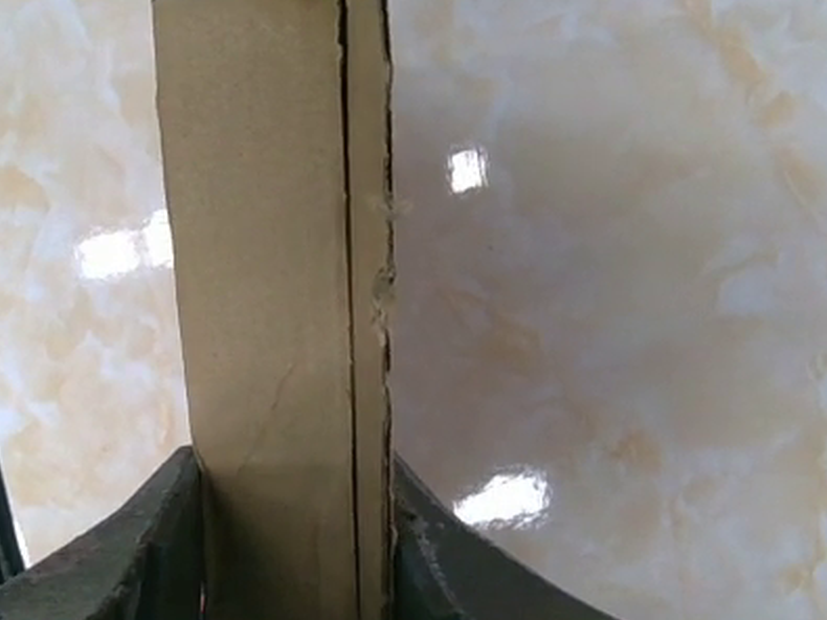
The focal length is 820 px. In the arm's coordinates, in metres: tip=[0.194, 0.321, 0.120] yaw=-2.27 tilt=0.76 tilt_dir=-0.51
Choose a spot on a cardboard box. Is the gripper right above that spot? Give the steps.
Cardboard box: pixel (271, 57)
Going straight down, the gripper lands at: (289, 463)
Offset right in the image ≈ 0.003 m
Offset up in the image ≈ 0.064 m
Image right, in the arm's axes = (cos(yaw), sin(yaw)) = (cos(-2.27), sin(-2.27)) = (-0.644, -0.765)
Image up, in the arm's axes = (-sin(yaw), cos(yaw)) = (0.765, -0.644)
Move = offset right × image right + offset up × image up = 0.003 × (-0.644, -0.765) + 0.064 × (0.765, -0.644) = (0.047, -0.044) m
Goal = tip + move = (0.194, 0.321) + (0.047, -0.044) = (0.241, 0.277) m
Distance to move = √(0.047² + (-0.044)²) = 0.064 m
Lined up (within 0.02 m)? 0.064 ≥ 0.02, so no
